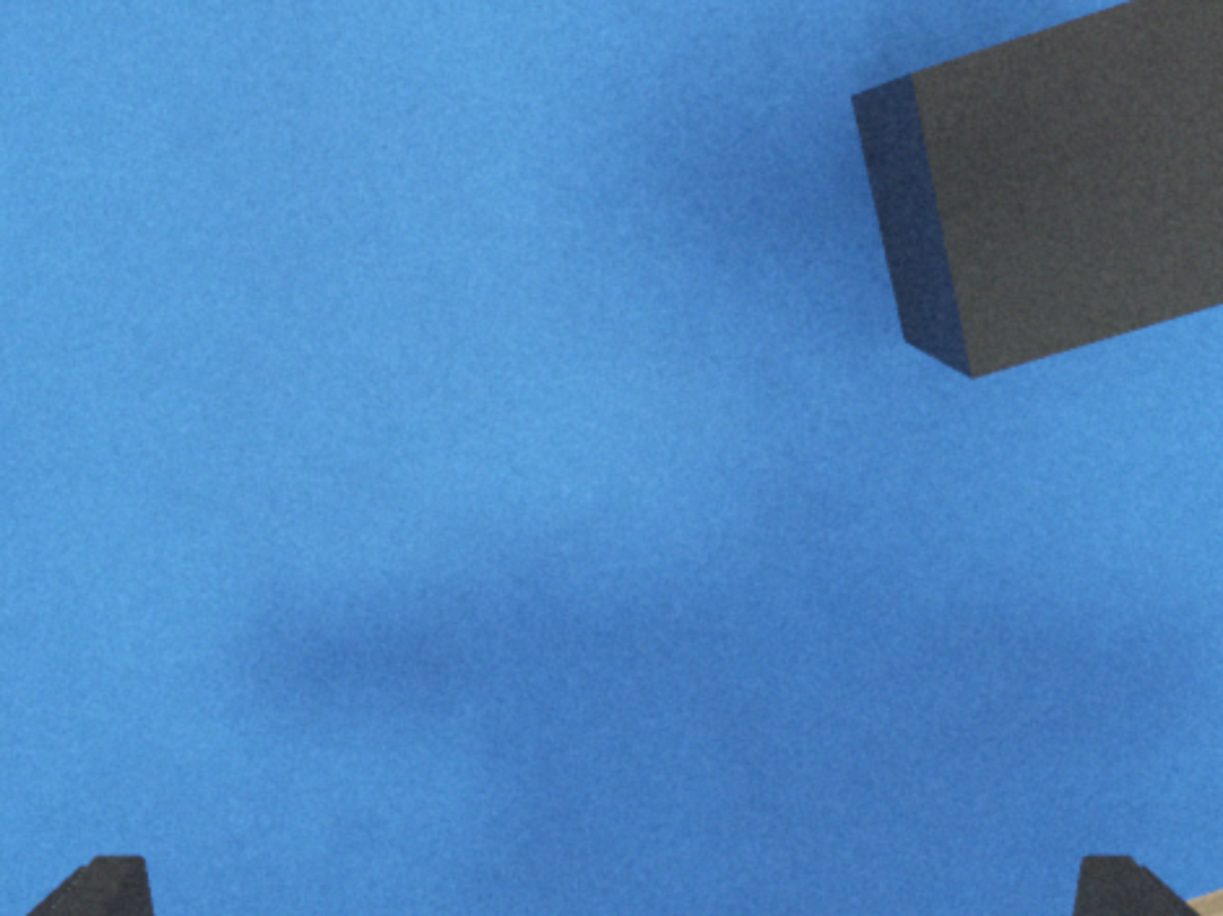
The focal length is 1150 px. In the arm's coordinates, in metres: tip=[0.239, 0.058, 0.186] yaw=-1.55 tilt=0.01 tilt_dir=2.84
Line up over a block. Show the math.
Block: pixel (1068, 180)
Where the gripper would land: (616, 510)
Error right in the picture ≈ 0.074 m
Error up in the picture ≈ 0.070 m
Picture right, in the arm's axes = (cos(yaw), sin(yaw)) = (cos(-1.55), sin(-1.55)) = (0.021, -1.000)
Picture up, in the arm's axes = (-sin(yaw), cos(yaw)) = (1.000, 0.021)
Move = error right × picture right + error up × picture up = 0.074 × (0.021, -1.000) + 0.070 × (1.000, 0.021) = (0.072, -0.073) m
Target = tip + move = (0.239, 0.058) + (0.072, -0.073) = (0.311, -0.015) m
Distance to move = √(0.072² + (-0.073)²) = 0.103 m
Lined up to begin with (within 0.02 m)? 0.103 ≥ 0.02, so no
